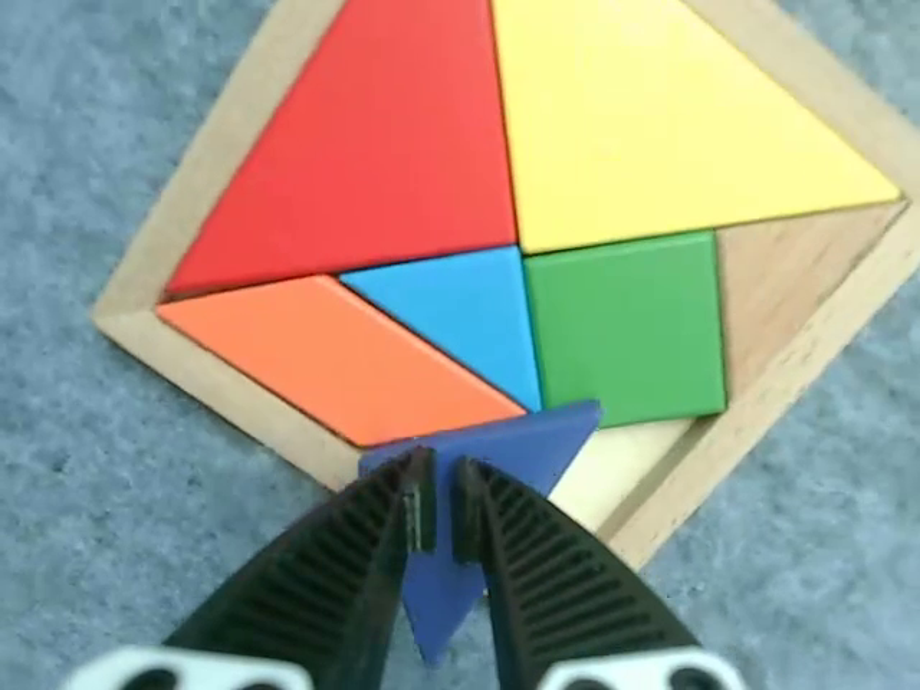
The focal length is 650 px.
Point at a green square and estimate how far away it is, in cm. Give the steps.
Location: (626, 324)
Endpoints: (535, 344), (721, 320)
Span in the image = sqrt((721 - 535)^2 + (344 - 320)^2) = 188 px
True span ≈ 3.5 cm
Distance = focal length * true span / span in the image = 650 * 3.5 / 188 = 12.1 cm
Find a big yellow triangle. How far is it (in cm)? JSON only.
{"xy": [647, 117], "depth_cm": 11.4}
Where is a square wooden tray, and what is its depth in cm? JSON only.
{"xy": [232, 144], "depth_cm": 11.8}
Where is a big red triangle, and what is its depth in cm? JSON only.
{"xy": [390, 144], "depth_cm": 11.6}
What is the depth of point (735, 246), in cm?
11.9
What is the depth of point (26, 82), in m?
0.124
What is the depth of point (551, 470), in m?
0.128
